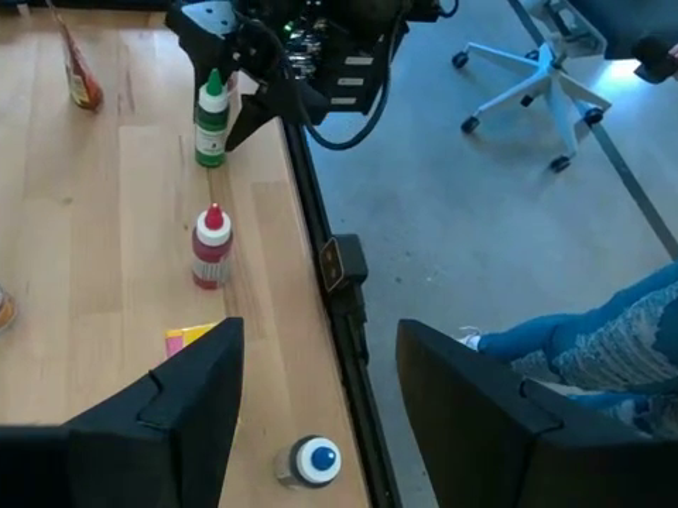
If the white cap at pixel x=318, y=459 were nudged slightly to the left from the camera's view, would the white cap at pixel x=318, y=459 and the green bottle at pixel x=211, y=122 end up further apart or closer together?
=> closer together
Which direction, left or right, is a sideways-moving arm going if it passes over the white cap at pixel x=318, y=459 before the green bottle at pixel x=211, y=122?
=> left
If a grayscale depth render shows close things white and distant things black, which would be blacker, the white cap at pixel x=318, y=459 or the green bottle at pixel x=211, y=122?
=> the green bottle
